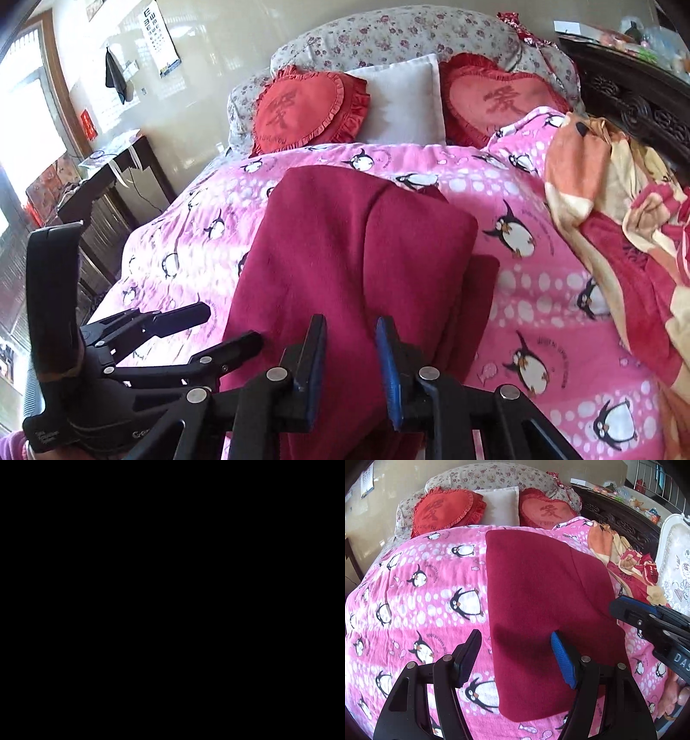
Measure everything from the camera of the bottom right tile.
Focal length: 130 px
Depth estimate for the dark red folded garment at (x=539, y=589), please.
0.145 metres
Depth estimate for pixel (x=445, y=589), please.
0.197 metres
Depth estimate for the pink penguin blanket at (x=430, y=593), please.
0.191 metres
Depth estimate for pixel (x=517, y=686), please.
0.108 metres
Depth estimate for pixel (x=594, y=514), please.
0.817 metres
Depth estimate for pixel (x=579, y=504), please.
0.760 metres
what depth is pixel (x=557, y=548) at
0.175 metres
